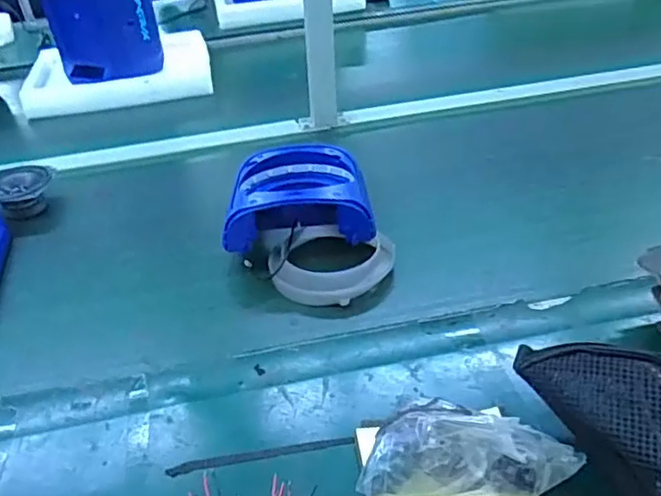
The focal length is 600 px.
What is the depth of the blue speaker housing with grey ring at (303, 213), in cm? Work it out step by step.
Endpoints: (222, 243), (391, 243)
True size ~ 20.6 cm
Size in pixels = 391 - 222 = 169 px
Depth = focal length * true size / size in pixels = 600 * 20.6 / 169 = 73.1 cm
